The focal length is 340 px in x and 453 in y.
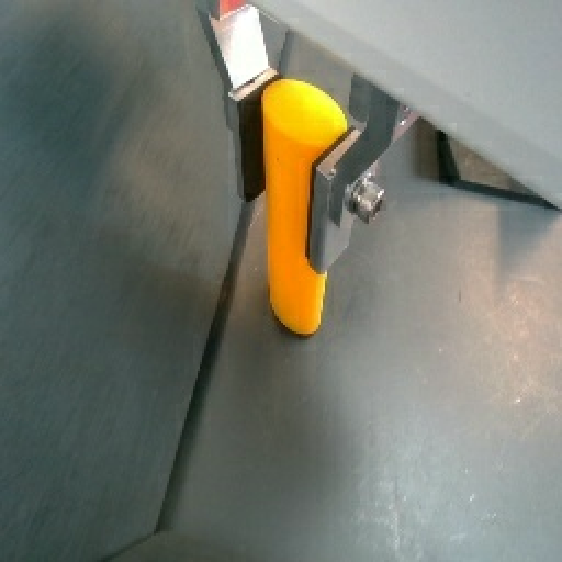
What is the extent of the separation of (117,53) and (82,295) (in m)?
0.101

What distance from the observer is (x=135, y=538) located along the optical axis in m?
0.142

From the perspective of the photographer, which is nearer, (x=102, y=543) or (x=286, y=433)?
(x=102, y=543)

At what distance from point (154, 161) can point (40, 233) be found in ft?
0.211

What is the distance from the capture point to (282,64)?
1.008 feet

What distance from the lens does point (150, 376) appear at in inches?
6.31

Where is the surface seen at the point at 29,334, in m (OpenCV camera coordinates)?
(-0.094, 0.016, 0.130)

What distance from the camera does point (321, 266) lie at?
142mm

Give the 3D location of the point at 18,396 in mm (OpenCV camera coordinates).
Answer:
(-94, 32, 125)

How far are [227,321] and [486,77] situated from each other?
0.537 feet

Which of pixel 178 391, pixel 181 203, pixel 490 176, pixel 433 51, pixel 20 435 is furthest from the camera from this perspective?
pixel 490 176

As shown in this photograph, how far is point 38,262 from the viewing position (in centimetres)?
13.7

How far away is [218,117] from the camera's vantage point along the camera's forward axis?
0.225 m

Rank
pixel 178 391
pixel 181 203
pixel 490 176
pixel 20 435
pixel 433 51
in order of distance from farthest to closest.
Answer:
pixel 490 176 → pixel 181 203 → pixel 178 391 → pixel 20 435 → pixel 433 51

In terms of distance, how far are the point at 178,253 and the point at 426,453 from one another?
0.151m

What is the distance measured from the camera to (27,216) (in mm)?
137

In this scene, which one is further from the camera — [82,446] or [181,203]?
[181,203]

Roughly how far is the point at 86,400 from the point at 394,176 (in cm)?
22.3

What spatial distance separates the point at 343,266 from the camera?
0.221m

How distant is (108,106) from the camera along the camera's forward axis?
171 mm

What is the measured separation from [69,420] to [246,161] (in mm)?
106

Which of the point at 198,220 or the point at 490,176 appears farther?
the point at 490,176

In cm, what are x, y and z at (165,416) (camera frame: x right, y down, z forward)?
(-5.2, 4.8, 16.2)
